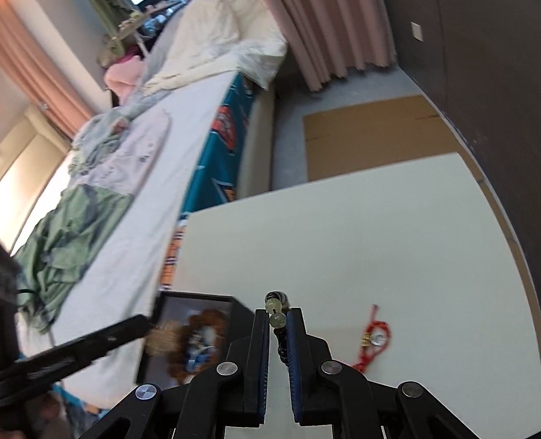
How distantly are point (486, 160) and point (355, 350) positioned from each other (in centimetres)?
91.6

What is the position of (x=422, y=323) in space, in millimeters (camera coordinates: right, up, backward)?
(144, -95, -205)

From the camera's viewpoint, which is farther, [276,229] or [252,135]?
[252,135]

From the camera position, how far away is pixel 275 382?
8.90 inches

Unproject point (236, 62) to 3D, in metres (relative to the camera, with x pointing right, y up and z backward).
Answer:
(-0.144, 0.673, -0.966)

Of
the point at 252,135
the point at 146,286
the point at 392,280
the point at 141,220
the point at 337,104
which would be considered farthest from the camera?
the point at 337,104

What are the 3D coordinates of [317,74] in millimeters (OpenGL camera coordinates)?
(264, 851, -1347)

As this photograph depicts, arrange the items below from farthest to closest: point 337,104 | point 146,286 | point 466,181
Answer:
point 337,104 → point 146,286 → point 466,181

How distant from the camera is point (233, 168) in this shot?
2.279ft

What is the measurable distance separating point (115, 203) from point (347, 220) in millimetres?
558

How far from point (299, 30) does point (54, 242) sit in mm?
1440

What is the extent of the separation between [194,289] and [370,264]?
0.229 meters

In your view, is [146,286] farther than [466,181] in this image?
Yes

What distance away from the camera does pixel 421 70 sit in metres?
1.055

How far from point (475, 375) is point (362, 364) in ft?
0.376

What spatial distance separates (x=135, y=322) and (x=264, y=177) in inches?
30.28

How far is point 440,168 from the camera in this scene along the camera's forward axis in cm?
29.9

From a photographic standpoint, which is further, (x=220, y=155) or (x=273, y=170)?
(x=273, y=170)

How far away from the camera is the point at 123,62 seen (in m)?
1.451

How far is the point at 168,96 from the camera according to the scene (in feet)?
3.673

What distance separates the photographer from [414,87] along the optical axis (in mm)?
1207

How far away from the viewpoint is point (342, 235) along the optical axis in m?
0.303

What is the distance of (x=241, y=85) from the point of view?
36.77 inches
